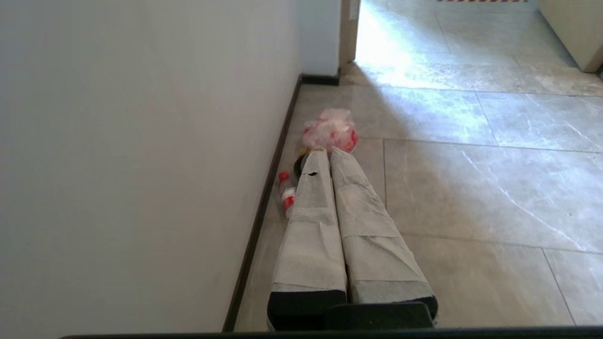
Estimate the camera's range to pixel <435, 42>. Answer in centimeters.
172.0 cm
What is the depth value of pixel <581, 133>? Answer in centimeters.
113.2 cm
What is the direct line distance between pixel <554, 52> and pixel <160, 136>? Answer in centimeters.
199.3 cm
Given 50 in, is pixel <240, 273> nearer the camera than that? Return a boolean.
true
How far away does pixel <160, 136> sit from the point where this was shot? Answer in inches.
15.5 in
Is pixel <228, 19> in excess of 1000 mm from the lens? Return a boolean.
false
